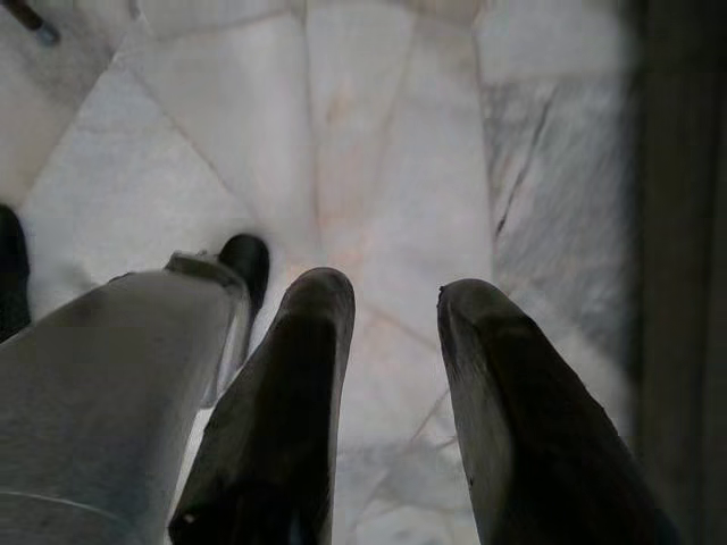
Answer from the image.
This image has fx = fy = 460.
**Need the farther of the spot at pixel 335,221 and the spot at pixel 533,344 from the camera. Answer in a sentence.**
The spot at pixel 335,221 is more distant.

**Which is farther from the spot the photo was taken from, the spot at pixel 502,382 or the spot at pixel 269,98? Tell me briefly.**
Farther: the spot at pixel 269,98

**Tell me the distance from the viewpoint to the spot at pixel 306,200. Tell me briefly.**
Estimated at 0.642 metres.

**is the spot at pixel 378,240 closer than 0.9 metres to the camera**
yes

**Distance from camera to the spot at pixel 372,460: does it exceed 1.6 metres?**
no

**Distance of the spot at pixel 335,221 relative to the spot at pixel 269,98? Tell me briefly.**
About 0.189 metres.

